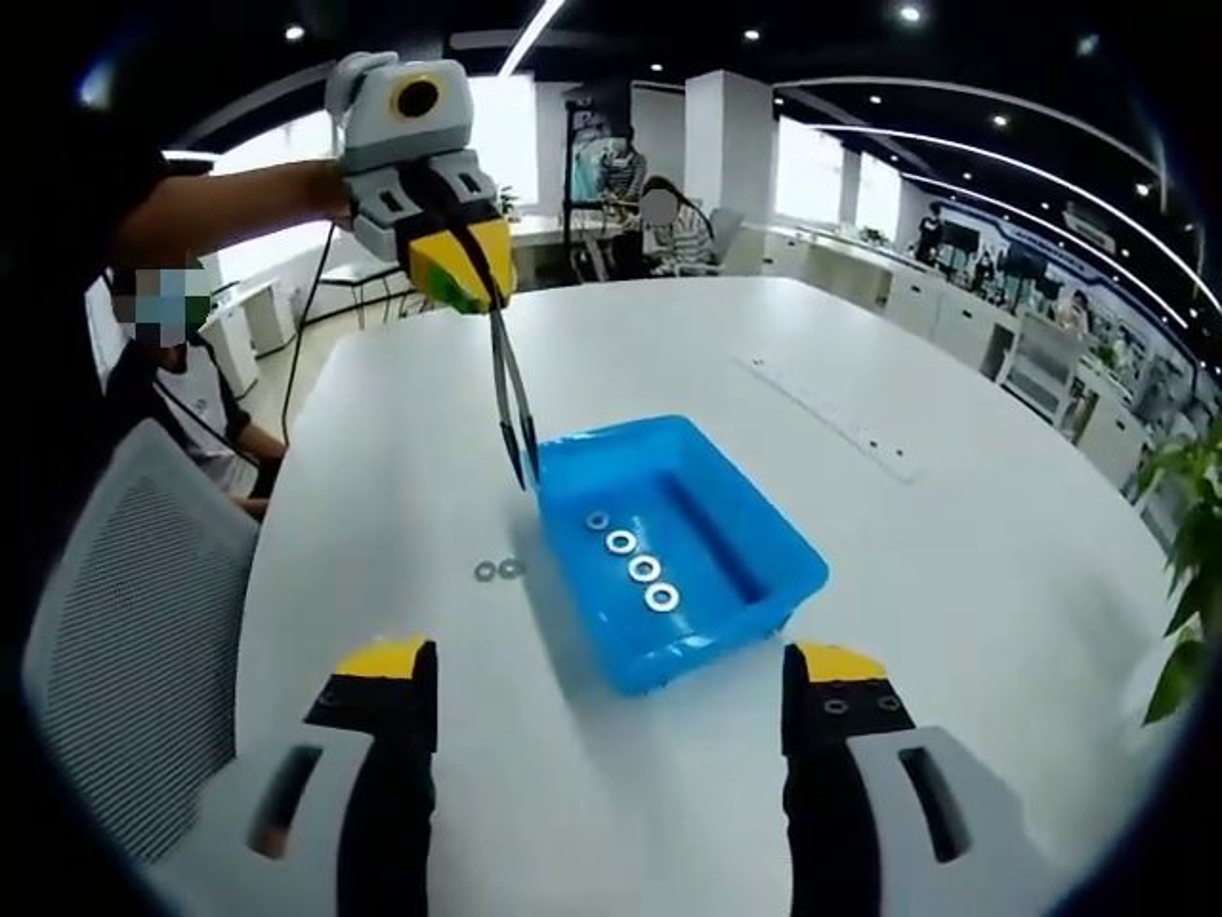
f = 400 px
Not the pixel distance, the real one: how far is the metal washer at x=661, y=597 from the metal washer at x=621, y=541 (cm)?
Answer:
5 cm
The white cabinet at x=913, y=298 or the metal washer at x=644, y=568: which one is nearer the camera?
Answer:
the metal washer
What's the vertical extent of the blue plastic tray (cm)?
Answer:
5 cm
